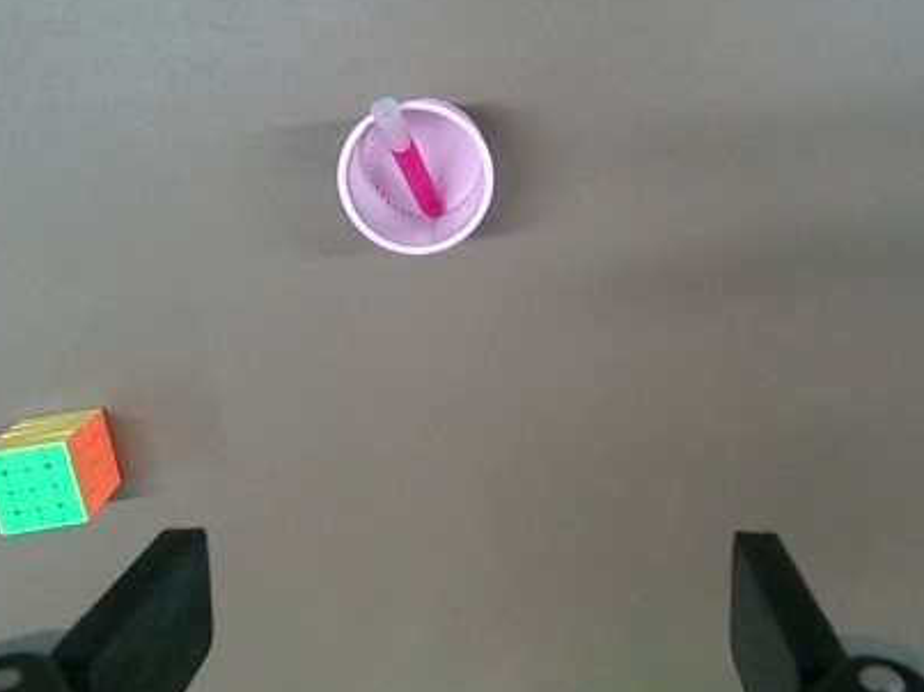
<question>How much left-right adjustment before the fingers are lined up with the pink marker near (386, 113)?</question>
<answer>Close to 69 millimeters left.</answer>
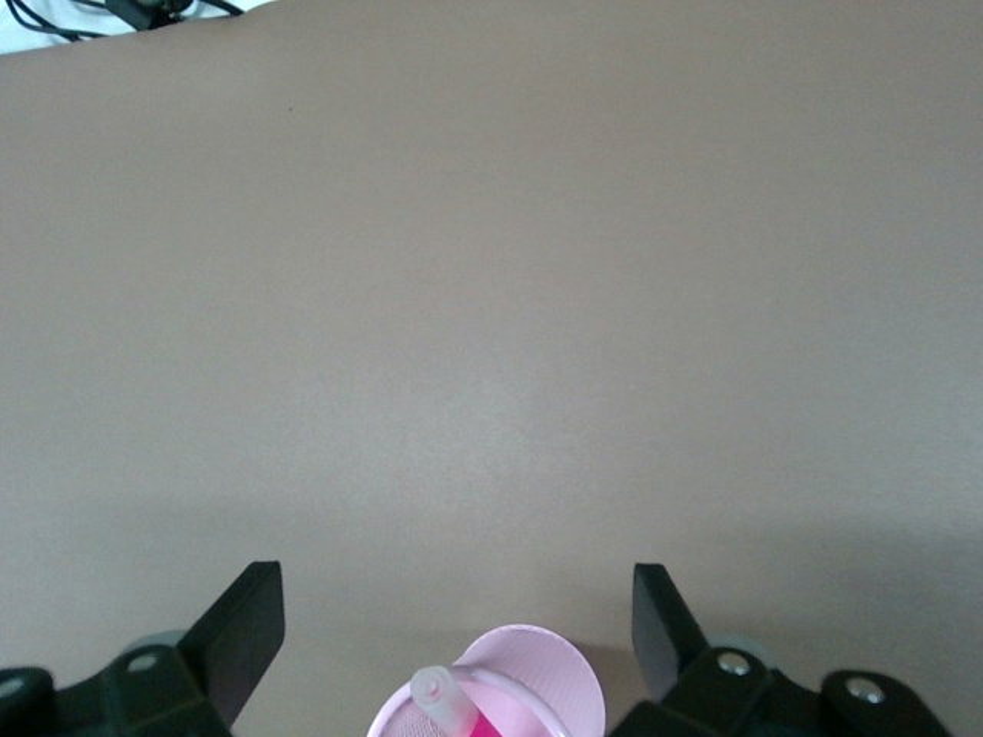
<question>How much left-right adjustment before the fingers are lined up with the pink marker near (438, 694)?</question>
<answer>Close to 10 millimeters left.</answer>
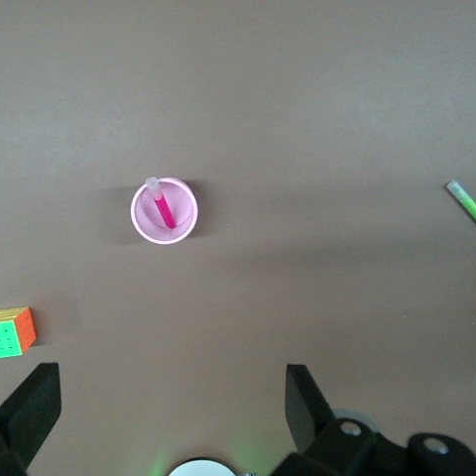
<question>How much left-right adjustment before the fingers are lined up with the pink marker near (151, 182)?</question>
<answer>Close to 50 millimeters left.</answer>
